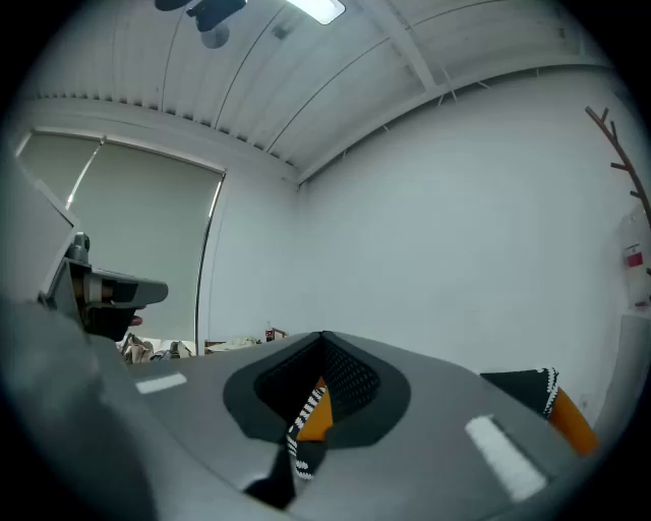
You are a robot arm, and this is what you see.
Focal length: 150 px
Please determine how far apart the spot at pixel (308, 331) and the spot at pixel (228, 167) are. Answer in a sentence. Taking depth into account, the spot at pixel (308, 331) and the spot at pixel (228, 167) are 2.13 m apart.
What is the distance between the camera and the spot at pixel (364, 150)? Answer in a sentence. The scene depth at the spot at pixel (364, 150) is 1.45 m.
Give the depth of the spot at pixel (228, 167) relative to the camera. Answer in a sentence. The spot at pixel (228, 167) lies at roughly 1.50 m from the camera.
Measure how far the spot at pixel (193, 272) and the spot at pixel (373, 188) are from each other. Answer in a sentence. distance from the spot at pixel (193, 272) to the spot at pixel (373, 188) is roughly 1.94 m
closer to camera: the spot at pixel (331, 164) or the spot at pixel (457, 299)? Answer in a sentence. Of the spot at pixel (331, 164) and the spot at pixel (457, 299), the lower depth value goes to the spot at pixel (457, 299).
Find the distance between the spot at pixel (193, 272) and the camera. Answer in a sentence. The spot at pixel (193, 272) lies at roughly 1.29 m from the camera.
